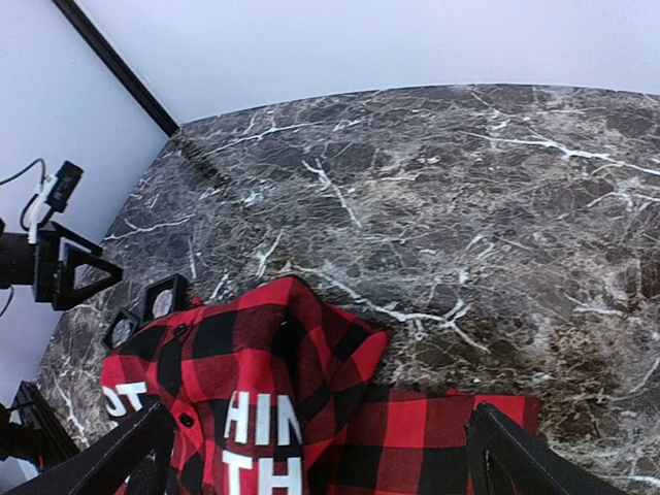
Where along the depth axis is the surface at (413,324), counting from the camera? Roughly 31.3 centimetres
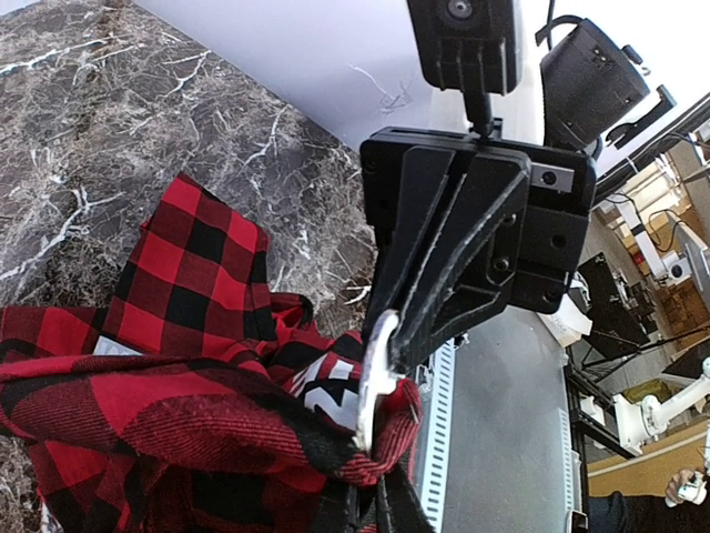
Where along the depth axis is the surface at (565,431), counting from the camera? Roughly 62.7 centimetres
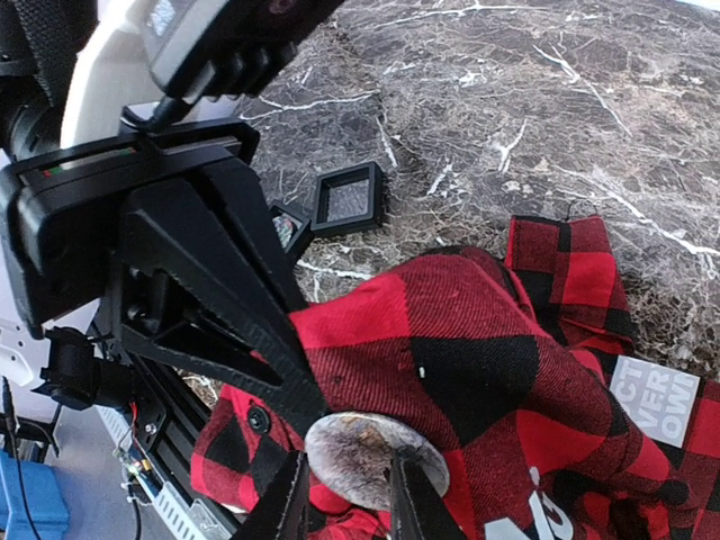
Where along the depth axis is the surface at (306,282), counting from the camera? Roughly 38.3 centimetres
